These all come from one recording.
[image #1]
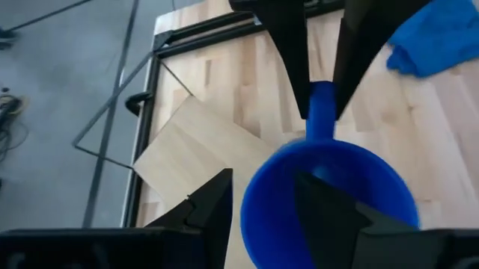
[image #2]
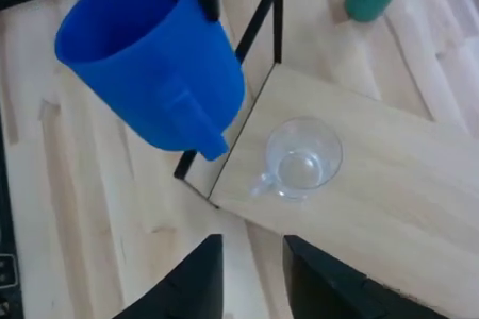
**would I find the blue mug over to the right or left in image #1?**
Right.

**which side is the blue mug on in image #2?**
Left.

